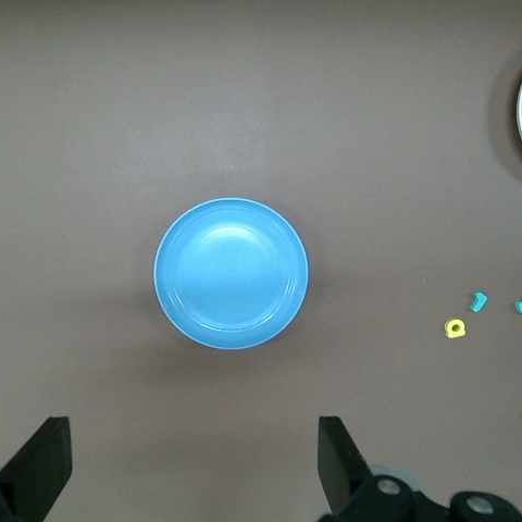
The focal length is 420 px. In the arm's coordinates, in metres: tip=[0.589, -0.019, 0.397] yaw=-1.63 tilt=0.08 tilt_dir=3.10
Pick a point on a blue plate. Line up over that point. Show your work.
Blue plate: pixel (232, 261)
Going straight down, the gripper lands at: (214, 263)
Error right in the picture ≈ 0.024 m
Error up in the picture ≈ 0.002 m
Picture right, in the arm's axes = (cos(yaw), sin(yaw)) = (cos(-1.63), sin(-1.63)) = (-0.059, -0.998)
Picture up, in the arm's axes = (-sin(yaw), cos(yaw)) = (0.998, -0.059)
Move = error right × picture right + error up × picture up = 0.024 × (-0.059, -0.998) + 0.002 × (0.998, -0.059) = (0.001, -0.024) m
Target = tip + move = (0.589, -0.019) + (0.001, -0.024) = (0.590, -0.043) m
Distance to move = √(0.001² + (-0.024)²) = 0.024 m
Lined up before the move (within 0.02 m)? 0.024 ≥ 0.02, so no
